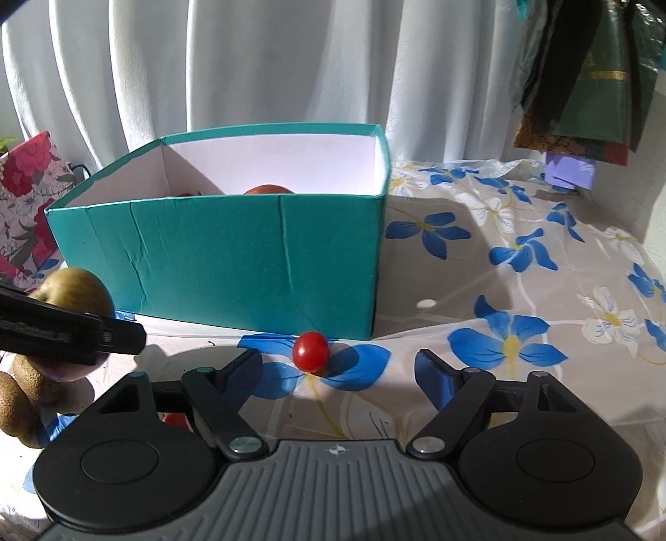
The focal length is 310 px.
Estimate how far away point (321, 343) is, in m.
0.20
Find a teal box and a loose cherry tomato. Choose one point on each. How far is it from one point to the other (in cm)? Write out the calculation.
Teal box: pixel (233, 258), depth: about 18.4 cm
Loose cherry tomato: pixel (310, 351), depth: about 19.2 cm
Gap in the image plane: about 7.4 cm
Depth gap = 19.2 - 18.4 = 0.8 cm
Total distance = sqrt(gap in the image plane^2 + depth gap^2) = sqrt(7.4^2 + 0.8^2) = 7.4 cm
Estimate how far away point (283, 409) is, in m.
0.18
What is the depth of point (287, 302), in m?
0.20
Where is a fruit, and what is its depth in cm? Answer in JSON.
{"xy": [79, 291], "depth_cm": 12.7}
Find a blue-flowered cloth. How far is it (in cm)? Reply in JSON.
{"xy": [520, 291], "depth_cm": 25.9}
